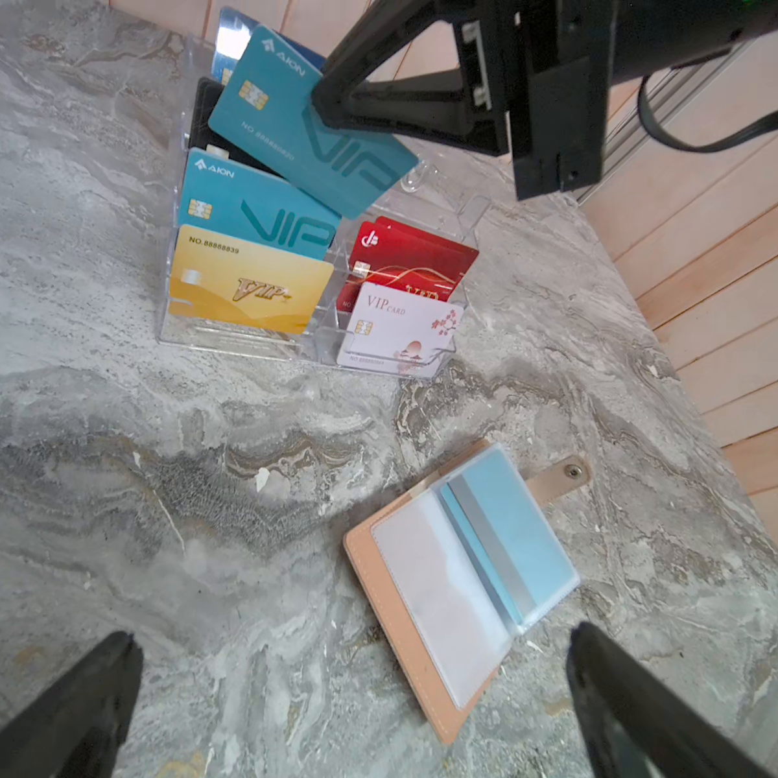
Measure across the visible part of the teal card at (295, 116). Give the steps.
True size ≈ 8.5 cm
Edge pixels: (232, 73), (394, 184)
Size in the image = √((394 − 232)² + (184 − 73)²) = 196 px
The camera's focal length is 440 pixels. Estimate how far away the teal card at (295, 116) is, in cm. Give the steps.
Depth = focal length × true size ÷ size in the image = 440 × 8.5 ÷ 196 = 19.1 cm
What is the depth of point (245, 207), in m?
0.235
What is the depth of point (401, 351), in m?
0.316
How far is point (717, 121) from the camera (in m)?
0.612
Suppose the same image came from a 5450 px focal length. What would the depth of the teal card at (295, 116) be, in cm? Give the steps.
Depth = focal length × true size ÷ size in the image = 5450 × 8.5 ÷ 196 = 236.4 cm
